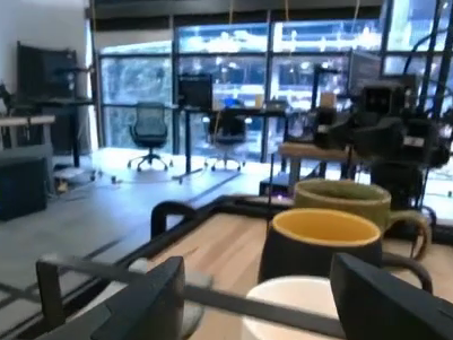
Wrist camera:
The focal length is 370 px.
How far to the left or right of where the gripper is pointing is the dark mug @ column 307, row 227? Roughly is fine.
Estimate: 7 cm right.
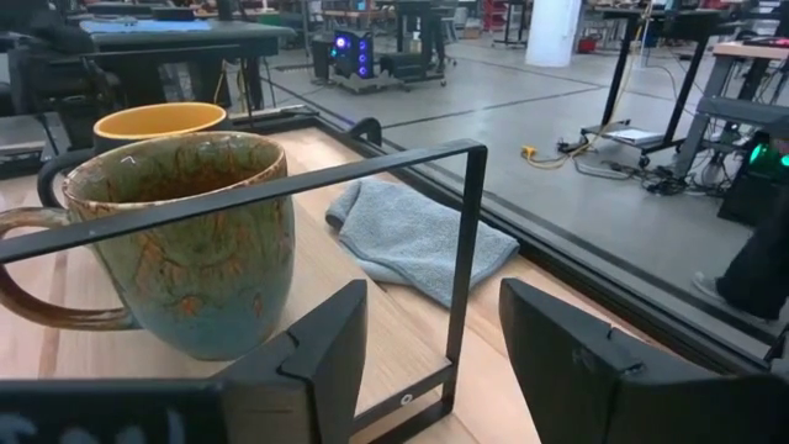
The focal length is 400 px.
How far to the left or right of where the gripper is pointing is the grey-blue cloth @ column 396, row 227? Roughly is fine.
Estimate: 1 cm left.
